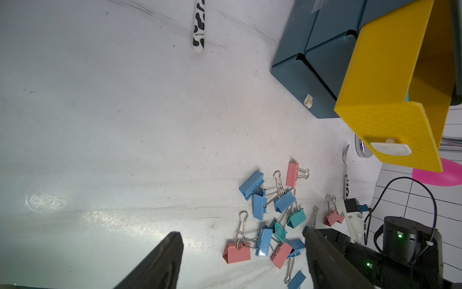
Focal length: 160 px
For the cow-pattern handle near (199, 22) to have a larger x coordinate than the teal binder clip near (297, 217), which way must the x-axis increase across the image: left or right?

Left

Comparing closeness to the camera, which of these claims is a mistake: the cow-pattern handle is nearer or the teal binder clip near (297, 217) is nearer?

The teal binder clip is nearer

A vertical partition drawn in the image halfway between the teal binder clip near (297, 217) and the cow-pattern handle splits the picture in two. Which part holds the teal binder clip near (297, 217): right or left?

Right

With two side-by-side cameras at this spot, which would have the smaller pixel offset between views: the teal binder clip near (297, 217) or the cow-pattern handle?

The teal binder clip

